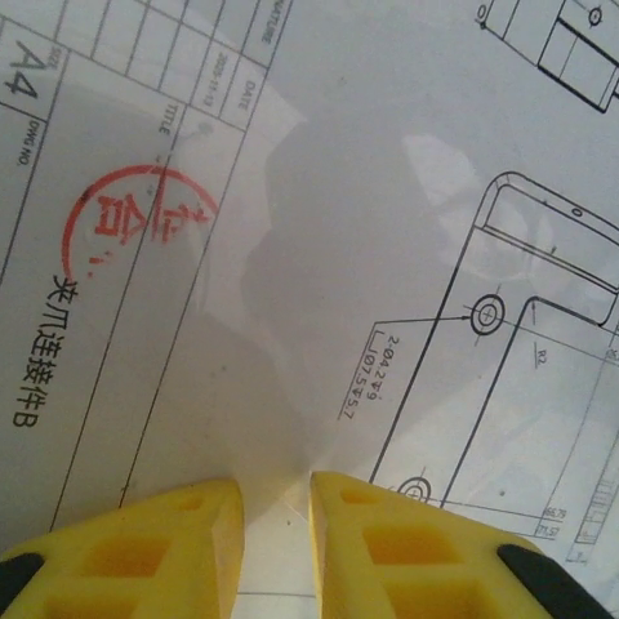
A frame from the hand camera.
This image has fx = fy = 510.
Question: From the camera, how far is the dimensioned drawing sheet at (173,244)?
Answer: 6.8 cm.

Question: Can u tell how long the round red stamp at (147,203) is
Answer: 1.9 cm.

